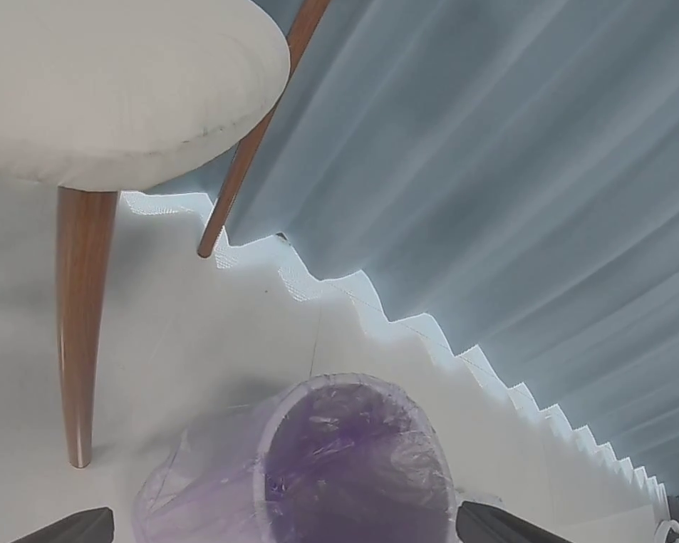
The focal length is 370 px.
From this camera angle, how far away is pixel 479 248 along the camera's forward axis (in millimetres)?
677

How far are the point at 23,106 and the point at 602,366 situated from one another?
1.20 meters

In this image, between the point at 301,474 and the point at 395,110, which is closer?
the point at 301,474

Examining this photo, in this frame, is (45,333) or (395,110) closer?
(45,333)

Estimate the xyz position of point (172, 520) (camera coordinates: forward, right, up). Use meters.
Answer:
(0.266, -0.148, -0.227)

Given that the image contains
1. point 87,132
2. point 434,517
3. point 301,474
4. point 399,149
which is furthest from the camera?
point 399,149

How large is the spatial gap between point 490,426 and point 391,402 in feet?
2.10

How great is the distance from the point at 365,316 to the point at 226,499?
65.3 centimetres

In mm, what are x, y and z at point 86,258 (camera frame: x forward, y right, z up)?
(179, -141, 12)

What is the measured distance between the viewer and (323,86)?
20.64 inches

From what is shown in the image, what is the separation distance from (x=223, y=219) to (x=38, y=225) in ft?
1.19

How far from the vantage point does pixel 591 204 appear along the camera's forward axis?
67.8cm

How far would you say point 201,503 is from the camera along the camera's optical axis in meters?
0.26

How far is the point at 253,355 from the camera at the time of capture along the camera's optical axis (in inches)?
25.10

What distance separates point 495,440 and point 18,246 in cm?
114.0

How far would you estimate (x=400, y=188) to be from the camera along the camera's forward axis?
0.62 m

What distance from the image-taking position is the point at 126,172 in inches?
4.67

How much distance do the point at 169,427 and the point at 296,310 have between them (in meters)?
0.37

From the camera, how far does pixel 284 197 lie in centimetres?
70.0

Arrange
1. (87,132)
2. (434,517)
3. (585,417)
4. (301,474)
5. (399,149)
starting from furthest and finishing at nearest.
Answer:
(585,417) > (399,149) > (301,474) > (434,517) > (87,132)

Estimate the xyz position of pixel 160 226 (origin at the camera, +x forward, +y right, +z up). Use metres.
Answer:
(0.724, -0.372, 0.103)

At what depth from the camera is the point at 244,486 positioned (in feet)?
0.83

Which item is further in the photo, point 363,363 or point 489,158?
point 363,363
